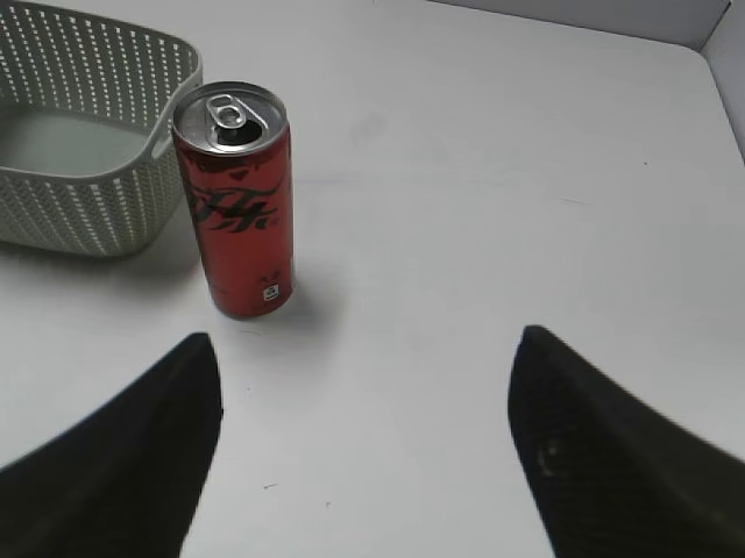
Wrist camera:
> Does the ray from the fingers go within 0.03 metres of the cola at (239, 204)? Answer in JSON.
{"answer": false}
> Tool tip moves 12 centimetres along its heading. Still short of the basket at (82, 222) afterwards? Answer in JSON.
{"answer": true}
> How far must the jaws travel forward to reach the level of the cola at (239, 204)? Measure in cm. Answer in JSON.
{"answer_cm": 16.5}
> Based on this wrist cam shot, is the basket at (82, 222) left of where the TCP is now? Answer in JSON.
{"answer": true}
